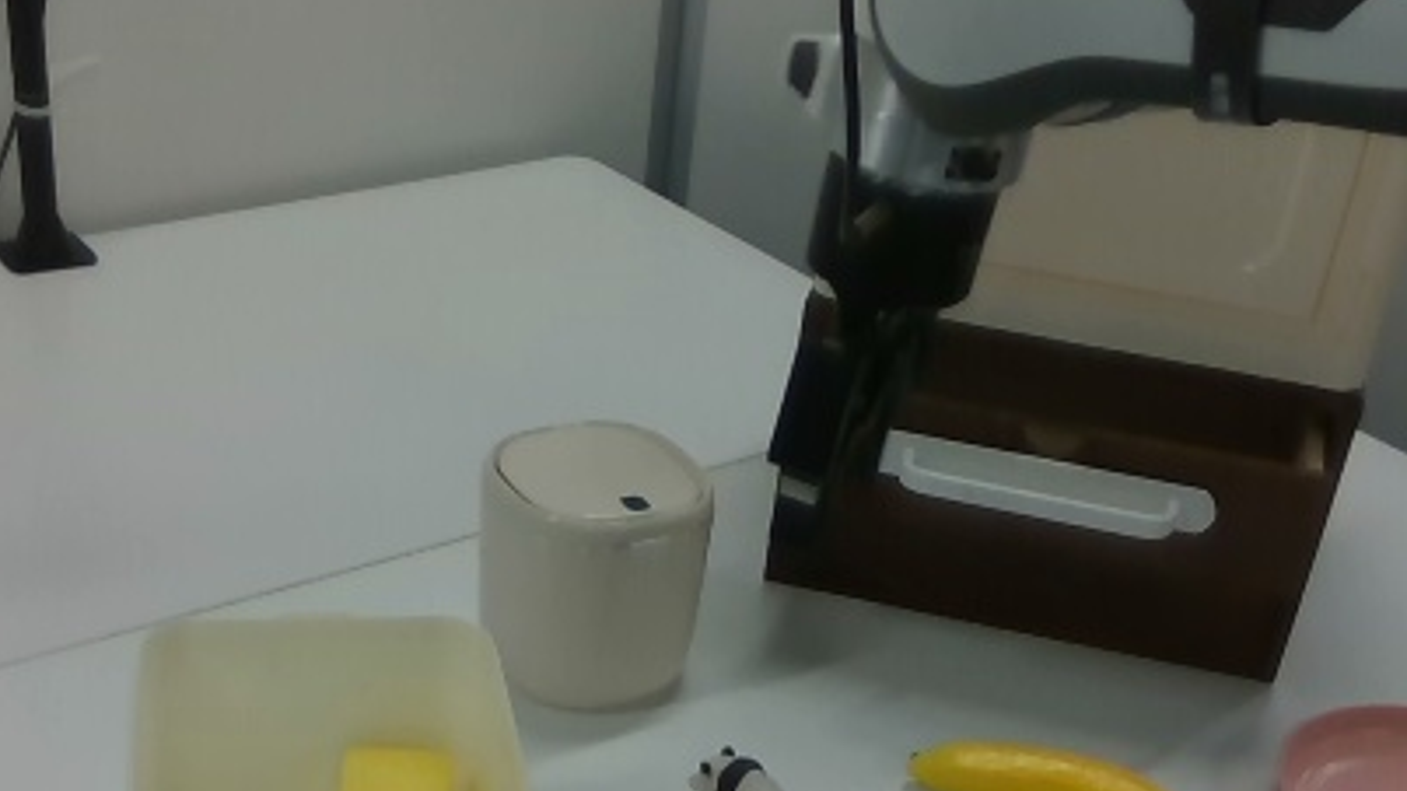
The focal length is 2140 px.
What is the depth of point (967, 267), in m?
0.906
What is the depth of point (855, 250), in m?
0.896
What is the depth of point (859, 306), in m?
0.904
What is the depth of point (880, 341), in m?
0.920
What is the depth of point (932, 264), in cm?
89.4
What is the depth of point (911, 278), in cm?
89.5
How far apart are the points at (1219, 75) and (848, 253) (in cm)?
24.6
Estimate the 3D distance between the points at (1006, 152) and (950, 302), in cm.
7.0
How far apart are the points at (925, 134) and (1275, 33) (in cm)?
21.9
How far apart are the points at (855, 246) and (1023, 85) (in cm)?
18.4
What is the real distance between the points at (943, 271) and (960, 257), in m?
0.010
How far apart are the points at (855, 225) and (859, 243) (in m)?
0.007
